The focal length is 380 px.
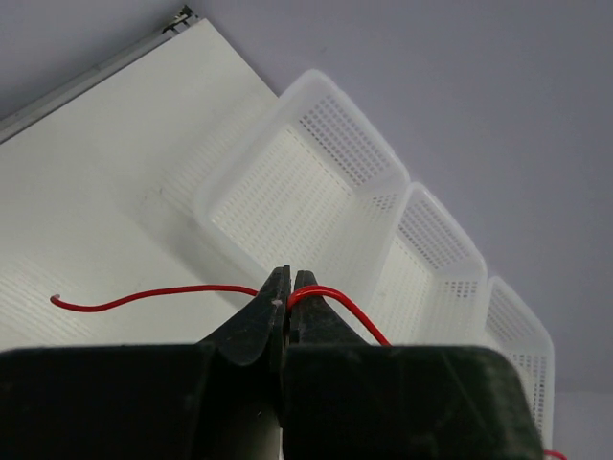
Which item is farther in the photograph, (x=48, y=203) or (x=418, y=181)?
(x=418, y=181)

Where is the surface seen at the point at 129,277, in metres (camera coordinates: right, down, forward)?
(-0.212, 0.050, 0.440)

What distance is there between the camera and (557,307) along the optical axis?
74.9 cm

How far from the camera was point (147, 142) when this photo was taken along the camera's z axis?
0.497 metres

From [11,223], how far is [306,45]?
0.463 metres

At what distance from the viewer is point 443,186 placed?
66.2 centimetres

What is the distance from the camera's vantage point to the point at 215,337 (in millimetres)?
83

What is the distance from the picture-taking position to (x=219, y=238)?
1.344 ft

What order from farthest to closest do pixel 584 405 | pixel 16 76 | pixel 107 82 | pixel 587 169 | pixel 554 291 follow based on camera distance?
pixel 584 405 → pixel 554 291 → pixel 587 169 → pixel 107 82 → pixel 16 76

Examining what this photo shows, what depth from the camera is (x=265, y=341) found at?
0.078m

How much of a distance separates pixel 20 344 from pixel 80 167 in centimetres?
20.3

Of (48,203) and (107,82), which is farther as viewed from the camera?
(107,82)

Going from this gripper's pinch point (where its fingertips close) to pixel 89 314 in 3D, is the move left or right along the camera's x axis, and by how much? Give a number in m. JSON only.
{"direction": "left", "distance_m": 0.234}

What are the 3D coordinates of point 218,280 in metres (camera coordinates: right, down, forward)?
(-0.122, 0.060, 0.506)

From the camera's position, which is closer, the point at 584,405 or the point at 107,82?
the point at 107,82

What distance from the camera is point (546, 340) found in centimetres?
81.7

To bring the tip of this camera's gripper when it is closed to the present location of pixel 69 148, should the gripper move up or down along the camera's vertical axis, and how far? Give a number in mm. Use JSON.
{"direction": "up", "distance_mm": 119}

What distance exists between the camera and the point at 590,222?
590 mm

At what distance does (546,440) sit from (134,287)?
78.7 cm

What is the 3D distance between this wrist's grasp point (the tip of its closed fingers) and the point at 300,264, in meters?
0.442

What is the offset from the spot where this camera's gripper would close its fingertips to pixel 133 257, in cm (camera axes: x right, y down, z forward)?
(-20.5, 1.0, 29.9)

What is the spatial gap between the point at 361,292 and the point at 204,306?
211 mm

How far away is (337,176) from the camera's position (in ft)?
2.270

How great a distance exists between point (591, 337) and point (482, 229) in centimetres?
35.3

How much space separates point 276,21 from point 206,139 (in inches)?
8.51

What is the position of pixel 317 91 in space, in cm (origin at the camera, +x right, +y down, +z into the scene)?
(1.3, -23.2, 60.3)

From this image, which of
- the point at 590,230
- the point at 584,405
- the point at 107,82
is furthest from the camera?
the point at 584,405
